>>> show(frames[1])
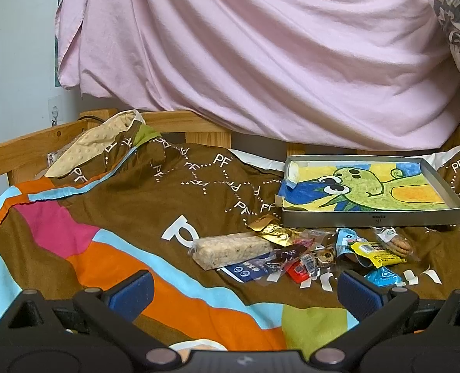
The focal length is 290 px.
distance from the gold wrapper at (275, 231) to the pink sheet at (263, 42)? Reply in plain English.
Looks like 47.6 centimeters.
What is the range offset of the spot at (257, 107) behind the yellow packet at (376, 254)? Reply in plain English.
Looks like 33.1 centimeters.
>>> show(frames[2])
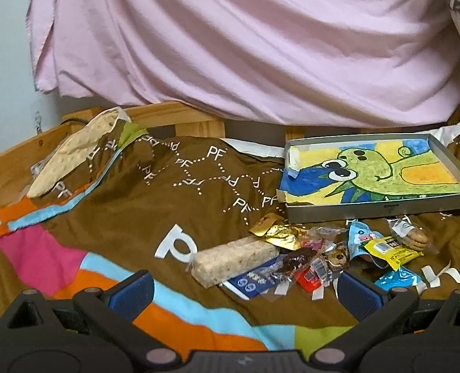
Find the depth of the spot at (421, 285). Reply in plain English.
Estimated at 26.3 centimeters.
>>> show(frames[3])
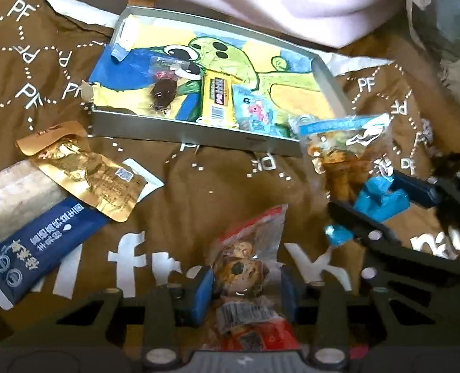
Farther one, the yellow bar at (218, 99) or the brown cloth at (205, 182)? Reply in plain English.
I'd go with the yellow bar.
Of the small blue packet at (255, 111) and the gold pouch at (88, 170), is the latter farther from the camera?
no
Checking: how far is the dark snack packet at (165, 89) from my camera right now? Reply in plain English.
Close to 31.6 centimeters.
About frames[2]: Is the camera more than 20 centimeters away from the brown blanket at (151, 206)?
yes
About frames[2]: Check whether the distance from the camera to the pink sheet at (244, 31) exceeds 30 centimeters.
yes
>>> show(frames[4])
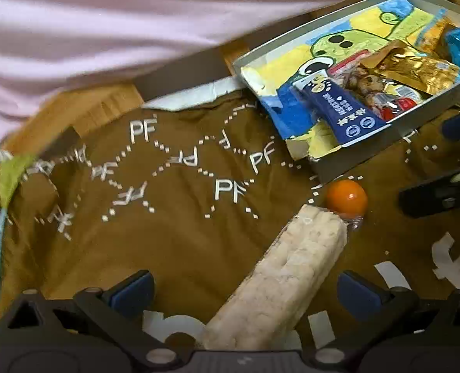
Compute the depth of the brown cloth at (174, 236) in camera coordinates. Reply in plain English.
22.6 centimeters from the camera.
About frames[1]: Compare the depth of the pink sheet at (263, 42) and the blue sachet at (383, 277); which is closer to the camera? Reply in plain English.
The blue sachet is closest.
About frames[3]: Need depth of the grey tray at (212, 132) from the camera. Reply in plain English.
28.7 centimeters.
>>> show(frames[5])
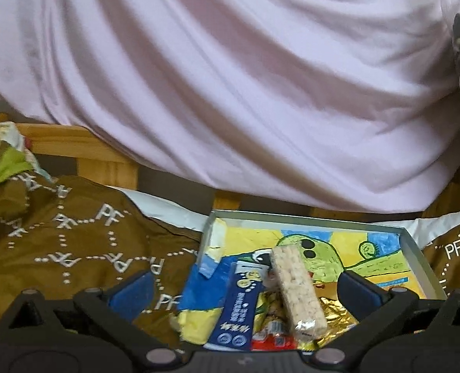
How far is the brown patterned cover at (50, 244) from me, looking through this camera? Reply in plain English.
That's 30.4 centimeters.
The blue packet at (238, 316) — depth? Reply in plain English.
28.8 centimeters or so.
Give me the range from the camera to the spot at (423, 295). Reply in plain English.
Somewhere near 33.9 centimeters.
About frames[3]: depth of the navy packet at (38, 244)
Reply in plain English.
It's 15.7 centimeters away.
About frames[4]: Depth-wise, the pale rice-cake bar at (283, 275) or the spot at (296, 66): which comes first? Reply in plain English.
The pale rice-cake bar at (283, 275) is closer.
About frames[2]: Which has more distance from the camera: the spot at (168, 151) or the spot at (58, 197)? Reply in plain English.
The spot at (168, 151) is more distant.
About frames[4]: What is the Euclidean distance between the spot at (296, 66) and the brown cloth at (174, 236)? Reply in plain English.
That's roughly 29.3 centimeters.
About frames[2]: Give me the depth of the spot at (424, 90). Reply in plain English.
Somewhere near 56.6 centimeters.
